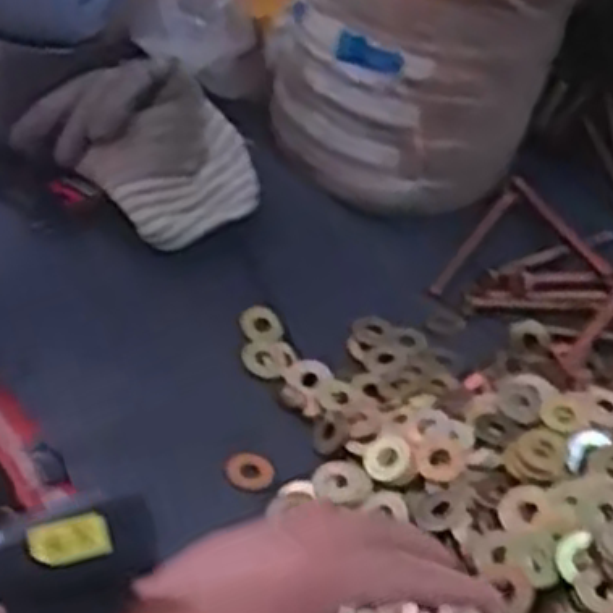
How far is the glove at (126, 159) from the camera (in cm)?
64.4
